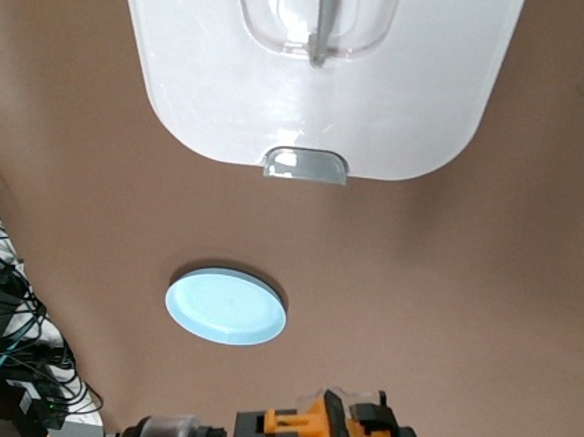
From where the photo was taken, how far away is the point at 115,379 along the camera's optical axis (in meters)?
1.061

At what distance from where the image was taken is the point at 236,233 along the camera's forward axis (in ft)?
2.317

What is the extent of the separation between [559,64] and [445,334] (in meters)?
0.449

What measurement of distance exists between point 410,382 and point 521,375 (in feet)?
0.602

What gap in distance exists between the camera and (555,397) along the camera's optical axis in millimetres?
893

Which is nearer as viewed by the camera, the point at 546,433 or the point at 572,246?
the point at 572,246

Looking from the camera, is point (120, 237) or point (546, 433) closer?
point (120, 237)

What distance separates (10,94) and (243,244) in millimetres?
322

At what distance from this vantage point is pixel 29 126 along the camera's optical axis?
24.64 inches

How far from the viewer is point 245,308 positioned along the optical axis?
818mm

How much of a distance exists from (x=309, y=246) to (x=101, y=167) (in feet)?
0.908

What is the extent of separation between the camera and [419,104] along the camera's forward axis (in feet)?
1.187

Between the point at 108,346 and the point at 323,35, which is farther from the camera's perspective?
the point at 108,346

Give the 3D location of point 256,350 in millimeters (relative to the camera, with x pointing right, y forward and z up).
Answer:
(-62, 909, -228)

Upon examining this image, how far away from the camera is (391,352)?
858 millimetres

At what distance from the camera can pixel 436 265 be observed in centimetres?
69.7

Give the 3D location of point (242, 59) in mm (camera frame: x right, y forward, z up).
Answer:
(-32, 356, 103)
